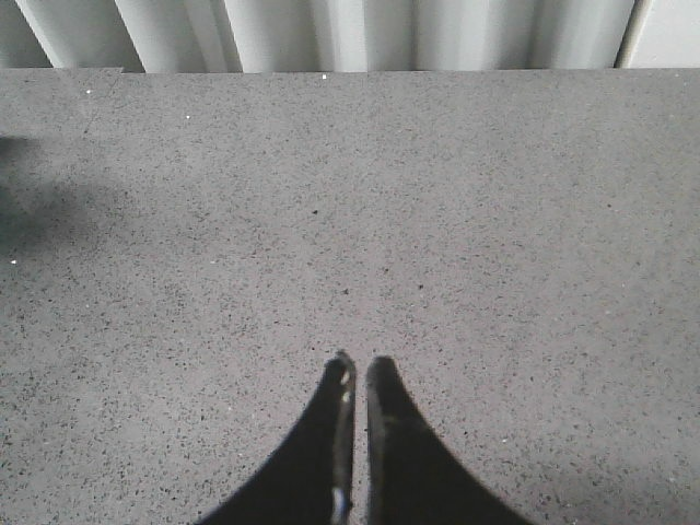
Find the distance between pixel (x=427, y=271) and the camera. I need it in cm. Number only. 43.4
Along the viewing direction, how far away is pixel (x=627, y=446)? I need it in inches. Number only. 13.3
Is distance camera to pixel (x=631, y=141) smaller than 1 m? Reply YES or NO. YES
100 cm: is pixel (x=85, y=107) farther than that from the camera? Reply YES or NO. NO
